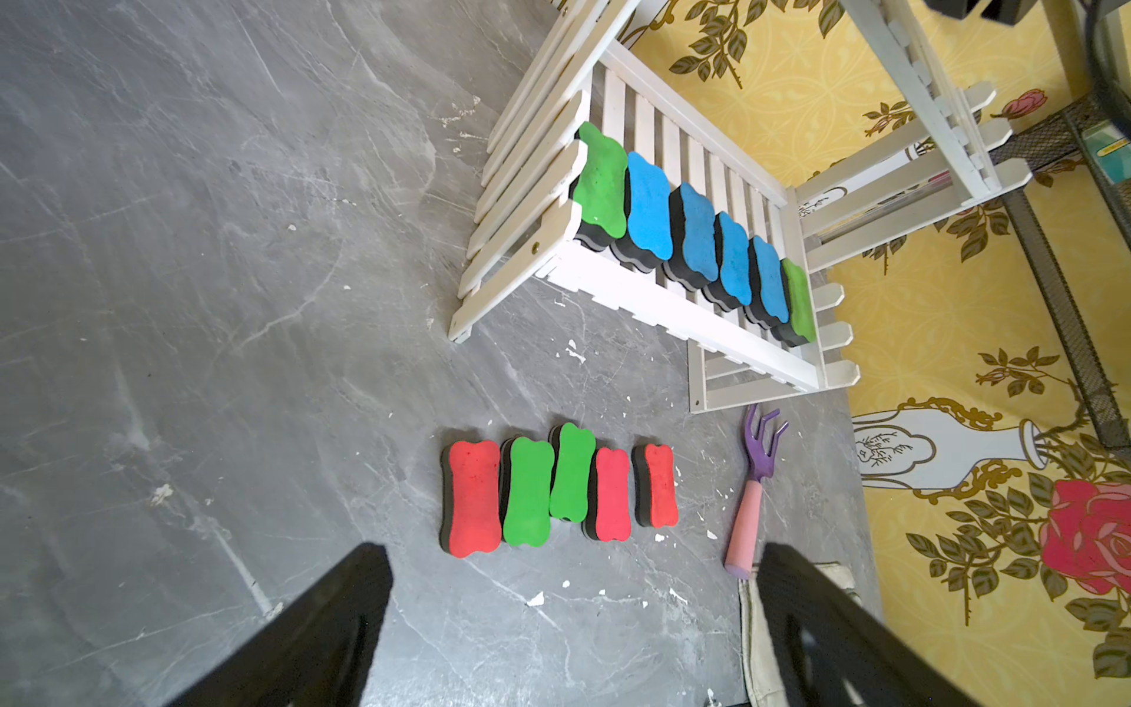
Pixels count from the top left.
1. I need the width of the red eraser seen at 473,526. [centimeters] A rough figure will do.
4 centimeters
2. please estimate depth for the pink handle
[centimeters] A rough figure will do.
43 centimeters
3. how far is the red eraser seen at 473,526 from the pink handle seen at 744,536 in real life
[centimeters] A rough figure will do.
31 centimeters
4. What's the distance from my viewpoint to the red eraser seen at 473,526? [centimeters] A rough figure will do.
27 centimeters
